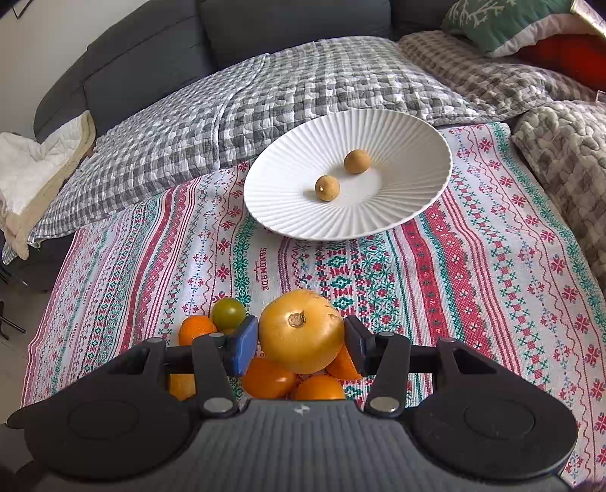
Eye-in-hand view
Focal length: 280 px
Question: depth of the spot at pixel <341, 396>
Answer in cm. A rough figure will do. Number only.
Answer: 16

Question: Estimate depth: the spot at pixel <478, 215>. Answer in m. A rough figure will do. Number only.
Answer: 0.22

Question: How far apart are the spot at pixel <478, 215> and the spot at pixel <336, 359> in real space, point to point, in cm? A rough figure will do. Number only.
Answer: 18

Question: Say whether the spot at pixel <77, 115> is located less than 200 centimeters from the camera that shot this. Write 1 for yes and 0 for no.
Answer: 1

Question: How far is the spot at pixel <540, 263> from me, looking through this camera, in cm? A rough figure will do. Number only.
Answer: 17

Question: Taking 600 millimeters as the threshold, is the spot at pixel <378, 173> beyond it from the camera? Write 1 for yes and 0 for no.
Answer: 0

